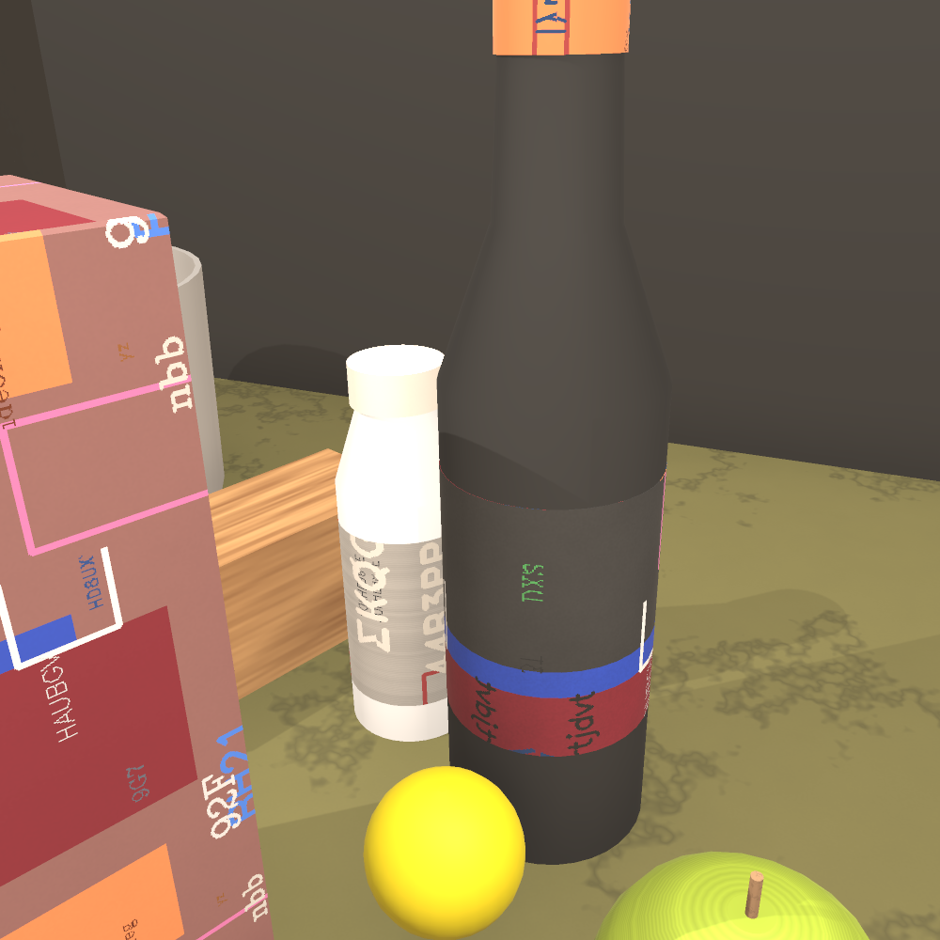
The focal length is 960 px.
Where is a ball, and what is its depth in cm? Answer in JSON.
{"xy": [444, 853], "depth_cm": 23.4}
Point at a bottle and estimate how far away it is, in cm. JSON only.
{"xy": [555, 447], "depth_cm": 22.1}
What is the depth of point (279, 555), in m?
0.341
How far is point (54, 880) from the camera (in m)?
0.179
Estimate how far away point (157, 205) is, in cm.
63.2
